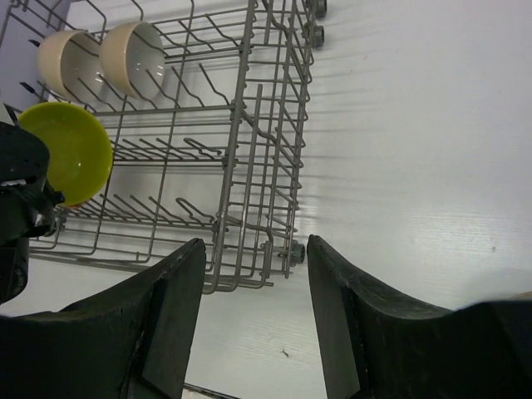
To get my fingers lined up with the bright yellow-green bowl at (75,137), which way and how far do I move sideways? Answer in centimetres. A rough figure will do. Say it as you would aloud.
left by twenty-three centimetres
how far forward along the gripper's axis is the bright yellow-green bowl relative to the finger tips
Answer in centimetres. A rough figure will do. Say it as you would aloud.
twenty-four centimetres
